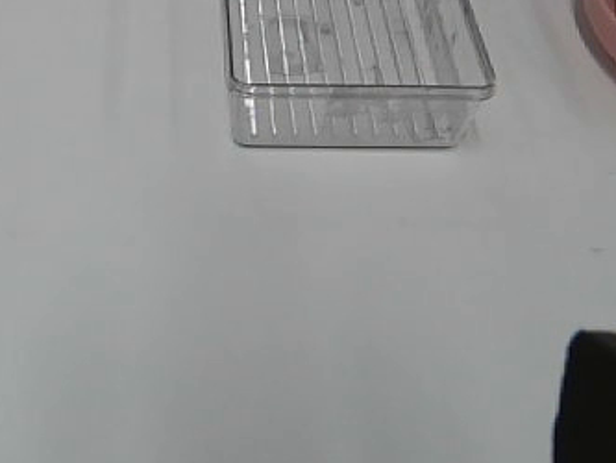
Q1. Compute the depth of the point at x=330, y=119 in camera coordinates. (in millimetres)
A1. 468 millimetres

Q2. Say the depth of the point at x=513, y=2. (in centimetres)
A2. 57.6 centimetres

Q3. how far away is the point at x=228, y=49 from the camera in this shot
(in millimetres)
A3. 470 millimetres

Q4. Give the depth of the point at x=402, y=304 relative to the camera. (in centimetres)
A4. 42.8 centimetres

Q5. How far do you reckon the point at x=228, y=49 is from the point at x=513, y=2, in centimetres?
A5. 20.3 centimetres

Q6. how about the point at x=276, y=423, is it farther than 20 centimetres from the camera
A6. Yes

